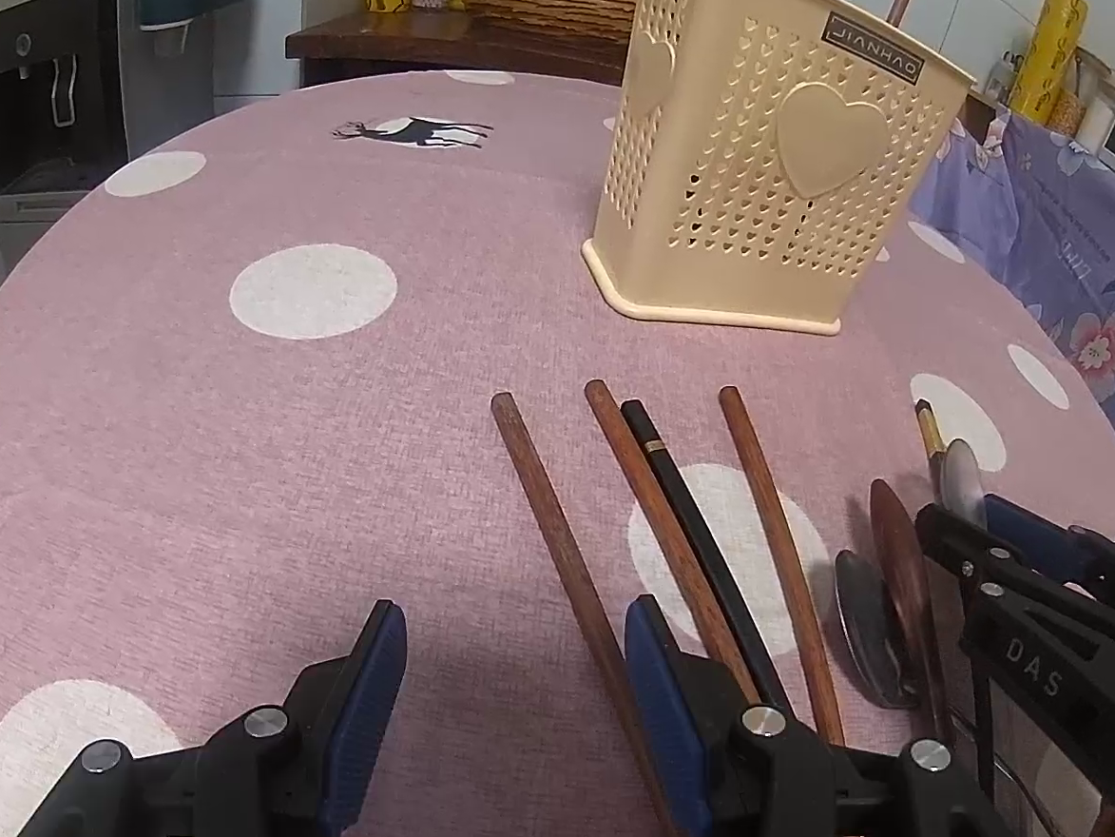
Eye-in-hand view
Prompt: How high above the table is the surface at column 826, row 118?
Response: 106 mm

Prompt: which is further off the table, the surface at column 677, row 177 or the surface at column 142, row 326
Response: the surface at column 677, row 177

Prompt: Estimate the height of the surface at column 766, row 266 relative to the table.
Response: 32 mm

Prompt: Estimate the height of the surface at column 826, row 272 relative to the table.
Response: 34 mm

